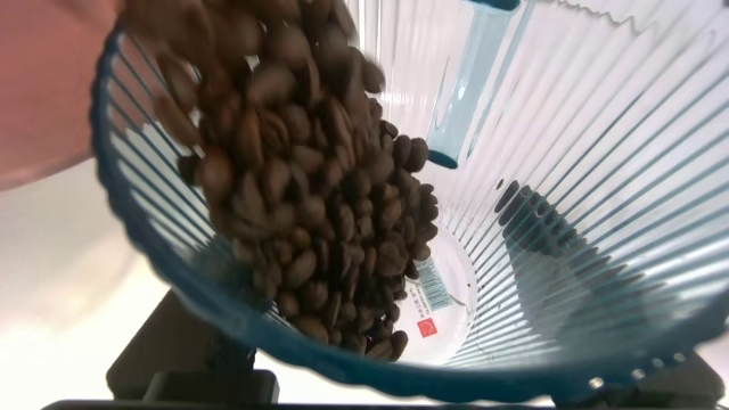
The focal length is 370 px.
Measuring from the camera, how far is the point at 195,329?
78 millimetres

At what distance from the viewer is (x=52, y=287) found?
165 mm

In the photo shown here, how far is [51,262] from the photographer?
15.9 centimetres

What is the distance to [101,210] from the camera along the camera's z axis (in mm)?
176

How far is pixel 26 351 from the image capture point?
16.5cm

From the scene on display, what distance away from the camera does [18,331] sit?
158mm

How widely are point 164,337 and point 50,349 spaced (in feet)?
0.51

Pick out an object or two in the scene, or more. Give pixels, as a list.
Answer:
- cup (547, 172)
- brown pellets (302, 194)
- bowl (46, 103)

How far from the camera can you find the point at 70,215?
0.526 feet

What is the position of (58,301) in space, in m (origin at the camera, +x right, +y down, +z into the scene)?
(-0.142, 0.043, 0.171)

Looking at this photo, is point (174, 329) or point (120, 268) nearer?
point (174, 329)

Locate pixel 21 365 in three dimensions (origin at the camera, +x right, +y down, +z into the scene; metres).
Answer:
(-0.153, 0.070, 0.164)

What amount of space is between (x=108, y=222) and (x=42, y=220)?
0.119ft

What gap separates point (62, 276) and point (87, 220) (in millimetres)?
27

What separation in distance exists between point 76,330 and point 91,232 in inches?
2.22

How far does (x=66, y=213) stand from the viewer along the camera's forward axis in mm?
158

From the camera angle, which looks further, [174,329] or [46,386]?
[46,386]
